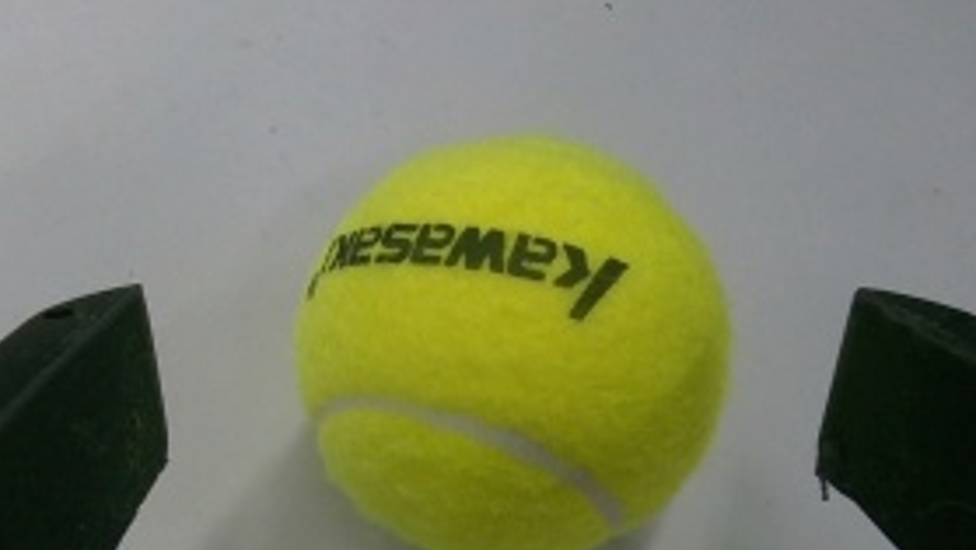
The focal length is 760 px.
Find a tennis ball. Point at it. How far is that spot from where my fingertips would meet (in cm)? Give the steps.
Where the fingertips would meet: pixel (476, 356), depth ≈ 10.8 cm
Tennis ball: pixel (512, 320), depth ≈ 9.0 cm
Ahead = object depth − fingertip depth = 9.0 − 10.8 = -1.8 cm
Right of the fingertips ≈ 0.3 cm
Down from the fingertips ≈ -0.3 cm
Straight-line distance = √(ahead² + right² + down²) = √((-1.8)² + 0.3² + (-0.3)²) = 1.8 cm
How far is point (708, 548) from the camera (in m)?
0.15
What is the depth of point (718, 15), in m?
0.23
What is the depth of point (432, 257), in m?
0.09
